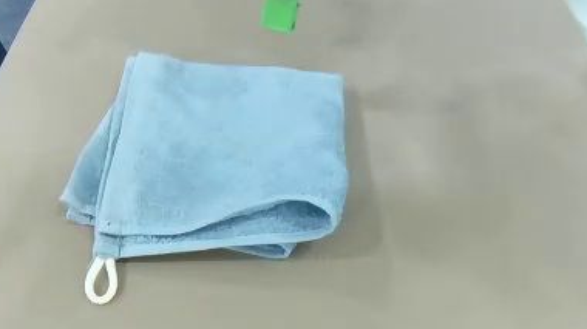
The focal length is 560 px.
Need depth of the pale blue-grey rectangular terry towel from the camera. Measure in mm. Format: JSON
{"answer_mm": 417}
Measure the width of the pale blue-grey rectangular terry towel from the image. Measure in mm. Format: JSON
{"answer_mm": 199}
